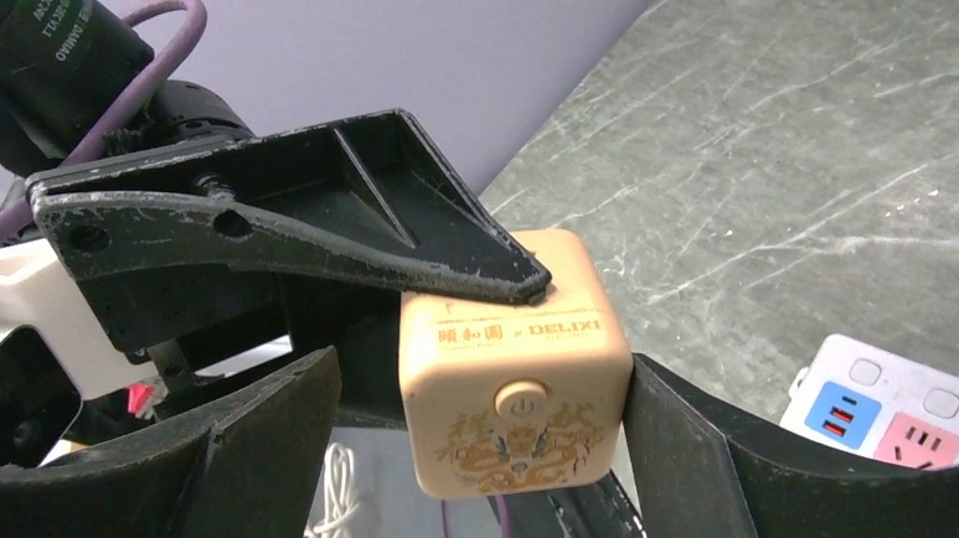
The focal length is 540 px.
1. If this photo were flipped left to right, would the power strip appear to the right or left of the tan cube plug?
left
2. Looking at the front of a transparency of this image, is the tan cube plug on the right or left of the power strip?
left
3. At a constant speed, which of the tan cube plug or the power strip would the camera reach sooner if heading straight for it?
the tan cube plug
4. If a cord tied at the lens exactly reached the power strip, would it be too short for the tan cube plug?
no
